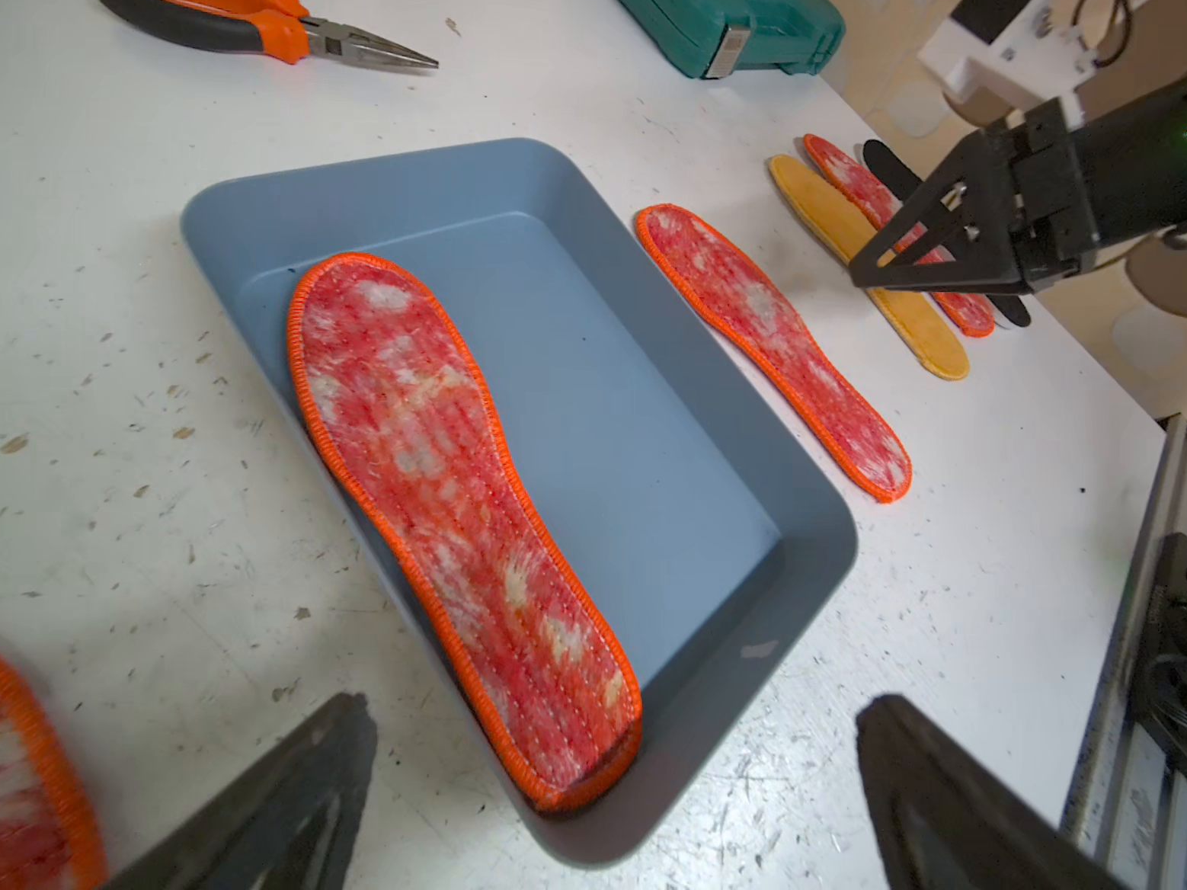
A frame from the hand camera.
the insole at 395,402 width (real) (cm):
5.4
